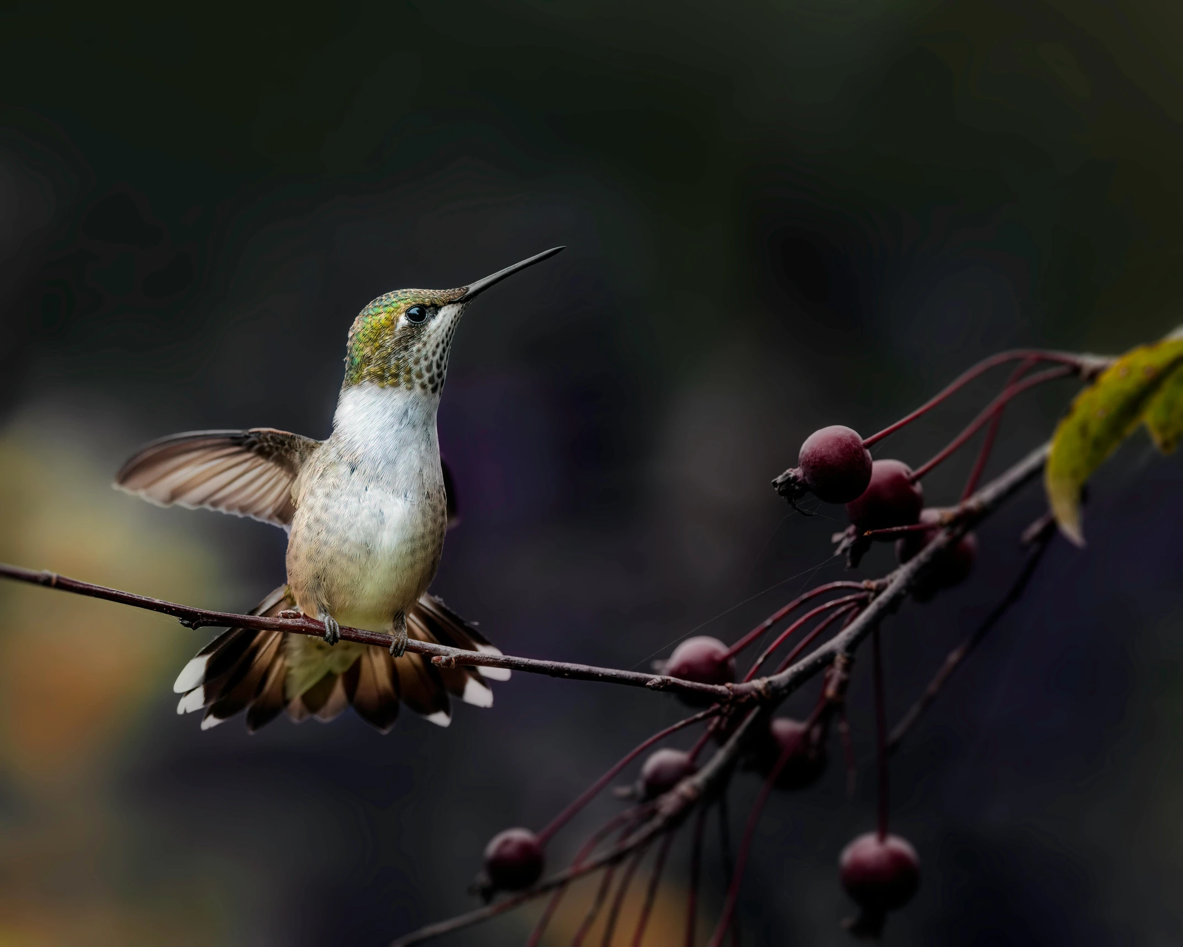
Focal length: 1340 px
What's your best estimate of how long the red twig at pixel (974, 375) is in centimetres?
3.6 cm
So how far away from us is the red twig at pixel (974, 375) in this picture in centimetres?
21.3 cm
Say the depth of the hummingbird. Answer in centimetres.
18.9 cm
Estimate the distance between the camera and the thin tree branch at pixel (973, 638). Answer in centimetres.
21.5 cm
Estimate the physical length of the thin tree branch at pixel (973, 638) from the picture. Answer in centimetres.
4.6 cm
